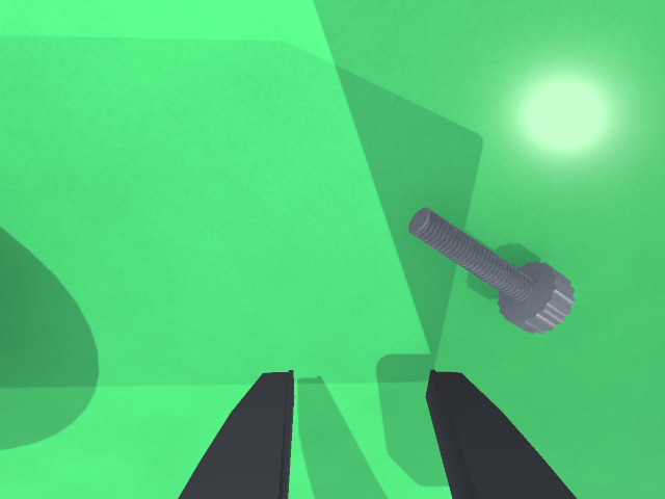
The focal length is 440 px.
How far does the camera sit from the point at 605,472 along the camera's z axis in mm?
141

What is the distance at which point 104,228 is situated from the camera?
0.088 m

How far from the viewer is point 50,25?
0.069 meters

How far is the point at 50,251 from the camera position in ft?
0.298

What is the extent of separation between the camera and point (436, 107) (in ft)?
0.257

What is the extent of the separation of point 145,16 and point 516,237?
8.1 centimetres

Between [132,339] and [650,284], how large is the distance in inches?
4.83

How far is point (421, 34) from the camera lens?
7.2 centimetres

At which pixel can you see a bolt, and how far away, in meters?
(527,293), 0.089 meters

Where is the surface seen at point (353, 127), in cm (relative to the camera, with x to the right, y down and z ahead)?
(0.4, -2.2, 8.0)

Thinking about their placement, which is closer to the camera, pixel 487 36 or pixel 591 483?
pixel 487 36

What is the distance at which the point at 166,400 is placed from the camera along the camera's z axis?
0.116 m

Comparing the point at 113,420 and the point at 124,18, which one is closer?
the point at 124,18

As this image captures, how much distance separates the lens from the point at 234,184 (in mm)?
85

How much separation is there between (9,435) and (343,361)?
0.095 metres

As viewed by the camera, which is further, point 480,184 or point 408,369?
point 408,369

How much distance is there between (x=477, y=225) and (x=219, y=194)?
5.3 cm

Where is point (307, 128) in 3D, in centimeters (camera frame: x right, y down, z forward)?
(-0.5, -2.2, 7.9)
